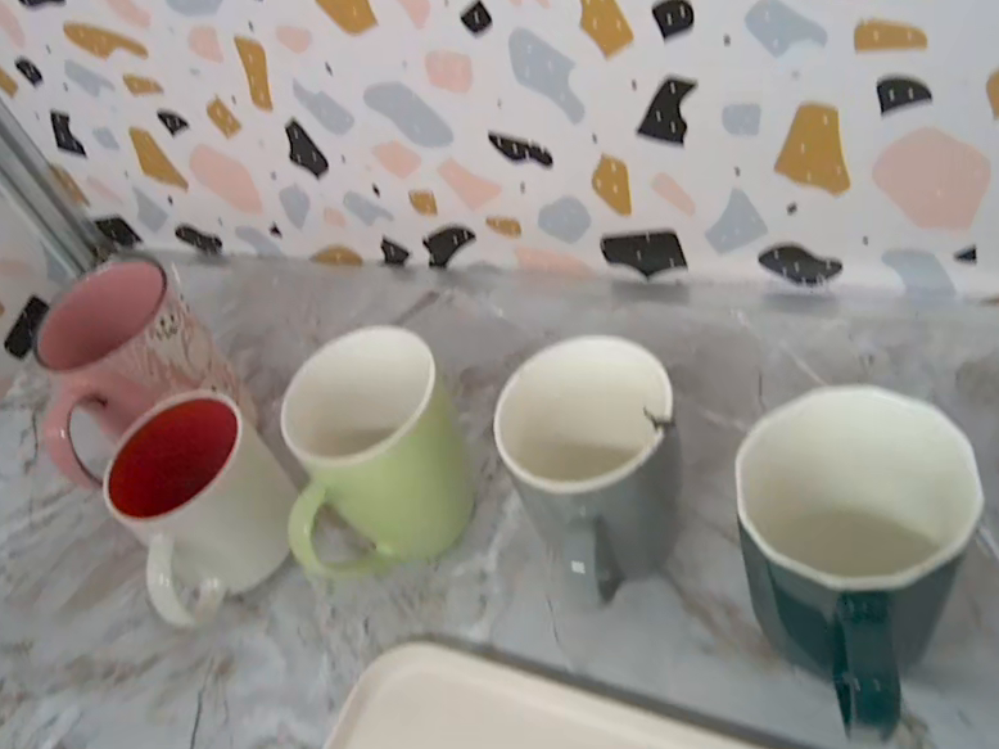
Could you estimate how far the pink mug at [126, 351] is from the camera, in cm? 47.8 centimeters, roughly.
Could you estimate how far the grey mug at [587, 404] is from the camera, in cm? 41.5 centimeters, roughly.
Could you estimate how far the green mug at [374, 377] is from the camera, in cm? 45.6 centimeters, roughly.
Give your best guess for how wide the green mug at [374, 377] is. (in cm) Approximately 7.6 centimeters.
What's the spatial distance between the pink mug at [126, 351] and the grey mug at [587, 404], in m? Somewhere around 0.259 meters.
